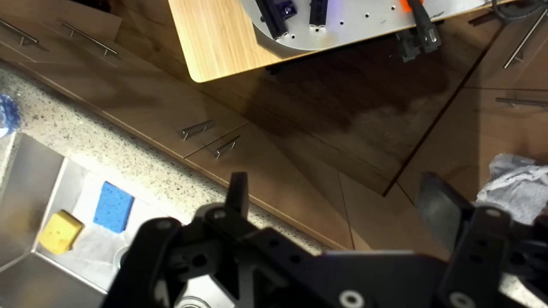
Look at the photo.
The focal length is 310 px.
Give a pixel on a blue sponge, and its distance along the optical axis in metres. column 113, row 207, 0.738 m
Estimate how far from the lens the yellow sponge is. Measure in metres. 0.771 m.
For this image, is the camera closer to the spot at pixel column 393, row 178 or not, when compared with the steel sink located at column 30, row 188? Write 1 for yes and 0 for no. 0
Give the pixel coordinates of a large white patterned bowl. I can't find the large white patterned bowl in this picture.
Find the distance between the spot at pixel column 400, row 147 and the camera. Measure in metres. 1.274 m.
